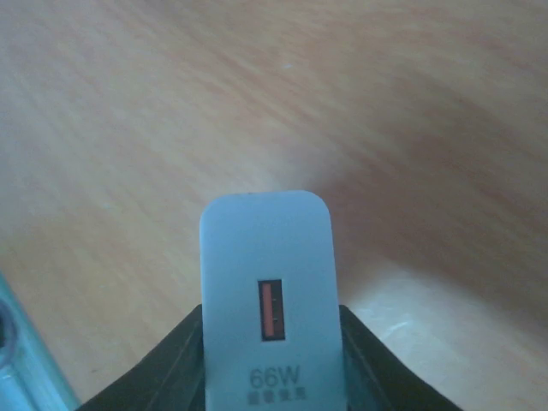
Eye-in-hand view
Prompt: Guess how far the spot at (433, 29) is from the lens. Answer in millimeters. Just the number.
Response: 91

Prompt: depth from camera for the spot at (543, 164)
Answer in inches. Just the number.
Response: 3.3

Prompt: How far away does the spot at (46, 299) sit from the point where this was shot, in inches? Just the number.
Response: 11.3

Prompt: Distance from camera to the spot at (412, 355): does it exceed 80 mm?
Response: Yes.

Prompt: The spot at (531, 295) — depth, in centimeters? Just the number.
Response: 9.0

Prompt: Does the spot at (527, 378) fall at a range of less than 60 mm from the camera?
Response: No.

